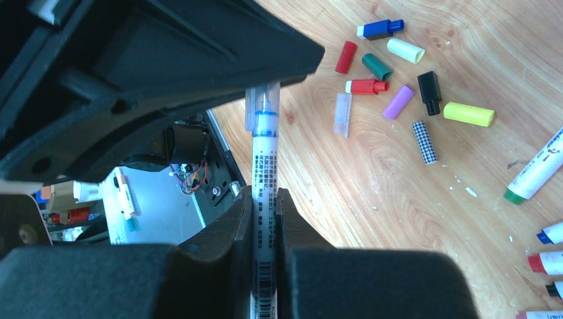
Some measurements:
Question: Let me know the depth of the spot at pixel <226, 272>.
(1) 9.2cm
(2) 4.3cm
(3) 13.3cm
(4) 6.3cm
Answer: (4)

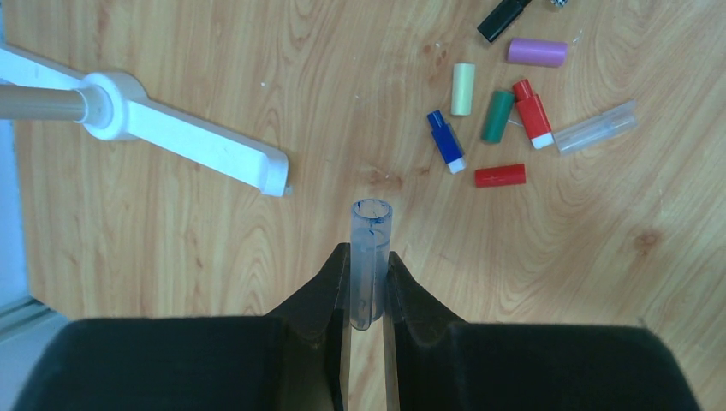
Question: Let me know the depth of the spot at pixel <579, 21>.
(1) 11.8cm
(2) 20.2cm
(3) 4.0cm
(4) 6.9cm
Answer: (2)

